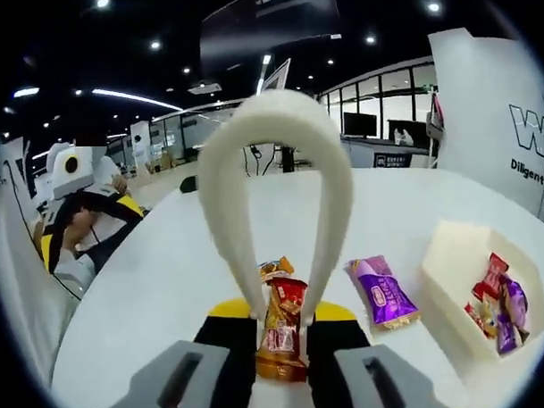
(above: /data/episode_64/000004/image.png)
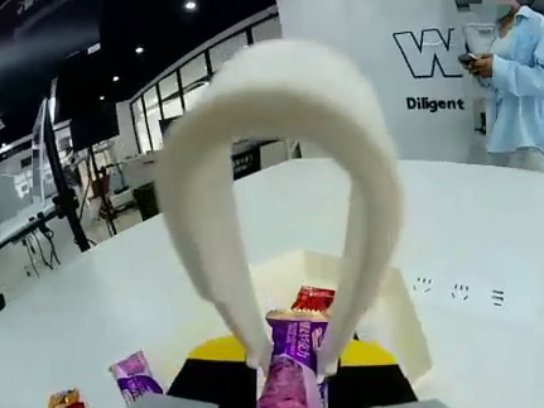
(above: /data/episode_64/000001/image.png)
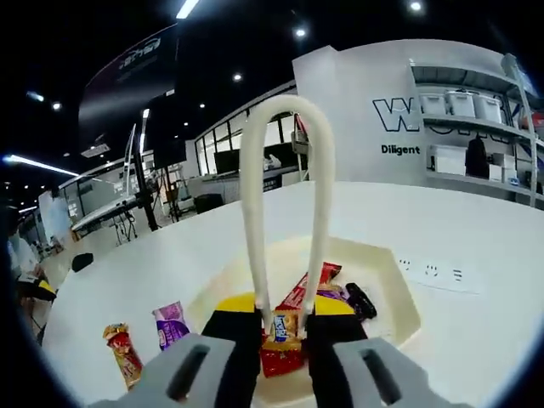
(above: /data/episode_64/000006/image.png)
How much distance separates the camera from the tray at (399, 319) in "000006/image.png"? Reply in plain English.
Looking through the camera, the tray at (399, 319) in "000006/image.png" is about 105 millimeters away.

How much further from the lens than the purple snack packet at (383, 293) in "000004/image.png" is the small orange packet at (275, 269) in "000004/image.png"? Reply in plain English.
The offset in depth of the small orange packet at (275, 269) in "000004/image.png" relative to the purple snack packet at (383, 293) in "000004/image.png" is 62 millimeters.

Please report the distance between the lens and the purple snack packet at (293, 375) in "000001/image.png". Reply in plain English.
Measured from the camera, the purple snack packet at (293, 375) in "000001/image.png" is 77 millimeters away.

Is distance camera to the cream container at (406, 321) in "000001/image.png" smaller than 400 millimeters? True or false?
True

